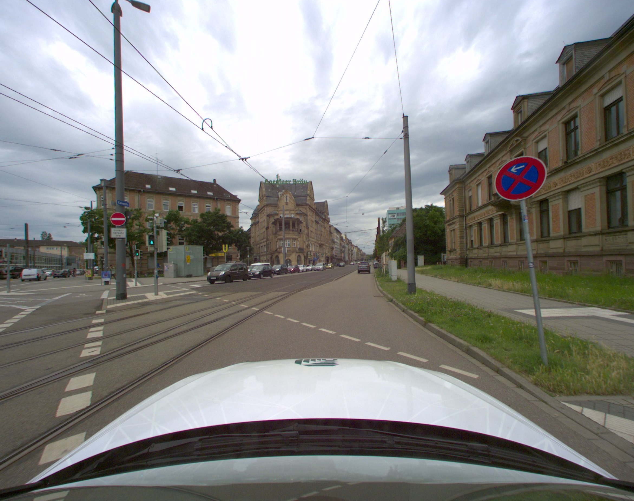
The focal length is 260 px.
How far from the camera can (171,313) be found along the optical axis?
802 centimetres

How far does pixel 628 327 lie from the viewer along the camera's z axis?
515 cm

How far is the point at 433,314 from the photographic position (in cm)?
663

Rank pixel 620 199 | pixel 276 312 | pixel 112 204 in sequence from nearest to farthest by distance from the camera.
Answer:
pixel 276 312, pixel 620 199, pixel 112 204

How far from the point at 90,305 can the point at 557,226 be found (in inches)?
990

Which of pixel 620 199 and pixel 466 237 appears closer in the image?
pixel 620 199

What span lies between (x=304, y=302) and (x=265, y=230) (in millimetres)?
69569

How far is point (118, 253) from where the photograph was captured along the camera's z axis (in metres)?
44.9

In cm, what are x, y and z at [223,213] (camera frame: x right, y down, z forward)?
(-2024, -774, 5572)

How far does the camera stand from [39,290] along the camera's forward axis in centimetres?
1956

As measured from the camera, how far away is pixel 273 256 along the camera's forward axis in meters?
68.8

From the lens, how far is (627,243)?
12274 mm

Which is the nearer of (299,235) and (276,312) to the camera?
(276,312)

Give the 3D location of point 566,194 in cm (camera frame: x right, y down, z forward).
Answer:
(1496, -328, 1622)

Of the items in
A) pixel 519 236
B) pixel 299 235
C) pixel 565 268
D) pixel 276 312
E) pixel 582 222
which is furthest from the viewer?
pixel 299 235

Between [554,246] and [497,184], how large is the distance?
17830 millimetres

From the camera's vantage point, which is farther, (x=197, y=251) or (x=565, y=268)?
(x=197, y=251)

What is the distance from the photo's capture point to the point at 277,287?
657 inches

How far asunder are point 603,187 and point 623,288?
8.50m

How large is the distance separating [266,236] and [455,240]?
53224 millimetres

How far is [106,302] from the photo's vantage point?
10.9m

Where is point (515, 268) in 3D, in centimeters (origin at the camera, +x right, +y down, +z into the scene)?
(1538, 143, 2073)

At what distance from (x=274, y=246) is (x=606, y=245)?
6030 cm
